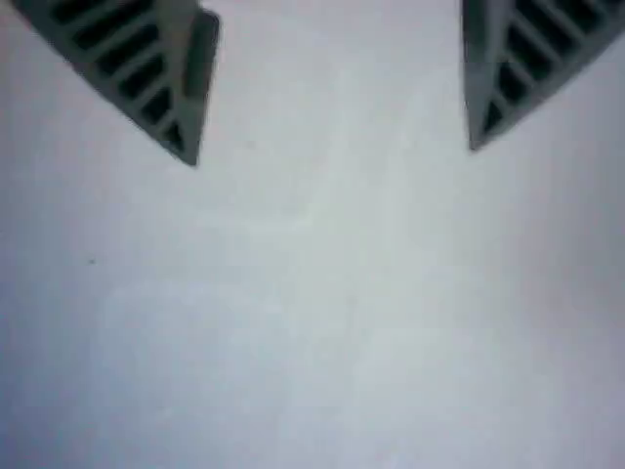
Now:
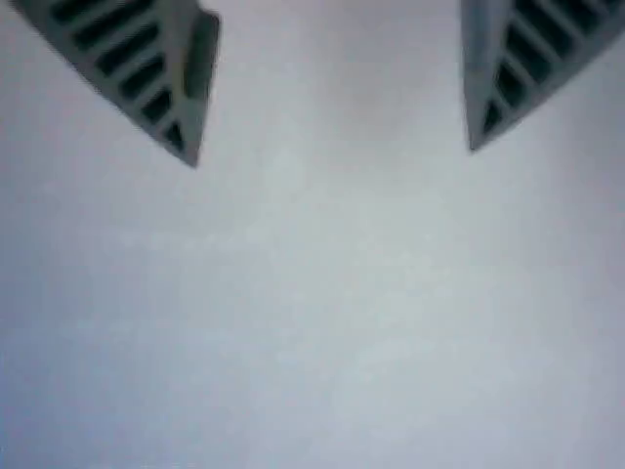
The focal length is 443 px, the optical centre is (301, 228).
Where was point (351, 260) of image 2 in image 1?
[333, 252]
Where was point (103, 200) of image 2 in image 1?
[143, 185]
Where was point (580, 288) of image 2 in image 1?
[491, 288]
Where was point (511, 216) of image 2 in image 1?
[455, 229]
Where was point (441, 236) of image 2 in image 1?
[401, 240]
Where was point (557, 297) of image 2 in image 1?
[473, 293]
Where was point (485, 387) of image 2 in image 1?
[412, 349]
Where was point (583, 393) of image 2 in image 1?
[475, 358]
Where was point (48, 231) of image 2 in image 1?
[101, 208]
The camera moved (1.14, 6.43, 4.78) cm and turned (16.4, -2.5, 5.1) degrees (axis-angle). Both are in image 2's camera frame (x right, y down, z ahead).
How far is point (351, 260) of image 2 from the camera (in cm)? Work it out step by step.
Same point in image 1: (333, 252)
Lens distortion: small
Without the rotation = (333, 252) rotated by (-16.4, 2.5, -5.1) degrees = (363, 381)
Shift in y = 381 − 260 = 121 px
Pixels from centre = 381 − 228 = 153 px
Depth = (focal length × move down − pixels from centre × move ahead) / shift = (443 × 6.43 − 153 × 4.78) / 121 = (2848.49 − 731.34) / 121 = 2117.15 / 121 = 17.5 cm
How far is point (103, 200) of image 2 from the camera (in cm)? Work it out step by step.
Same point in image 1: (143, 185)
Lens distortion: small
Without the rotation = (143, 185) rotated by (-16.4, 2.5, -5.1) degrees = (164, 326)
Shift in y = 326 − 200 = 126 px
Pixels from centre = 326 − 228 = 98 px
Depth = (focal length × move down − pixels from centre × move ahead) / shift = (443 × 6.43 − 98 × 4.78) / 126 = (2848.49 − 468.44) / 126 = 2380.05 / 126 = 18.9 cm
